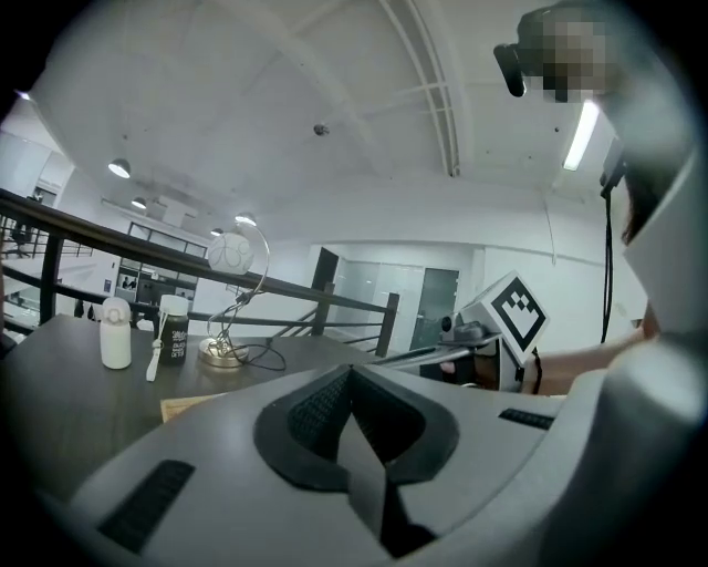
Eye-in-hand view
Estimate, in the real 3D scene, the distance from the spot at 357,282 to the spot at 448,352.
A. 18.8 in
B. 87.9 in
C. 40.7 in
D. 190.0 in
D. 190.0 in
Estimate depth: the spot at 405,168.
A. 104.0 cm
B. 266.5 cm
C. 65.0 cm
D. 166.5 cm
B. 266.5 cm
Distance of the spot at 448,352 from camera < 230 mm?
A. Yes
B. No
A. Yes
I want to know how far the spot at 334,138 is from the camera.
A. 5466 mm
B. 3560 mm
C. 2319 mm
C. 2319 mm
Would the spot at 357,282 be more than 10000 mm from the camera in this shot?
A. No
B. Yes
A. No
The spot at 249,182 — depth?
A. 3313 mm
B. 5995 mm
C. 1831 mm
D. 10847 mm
A. 3313 mm
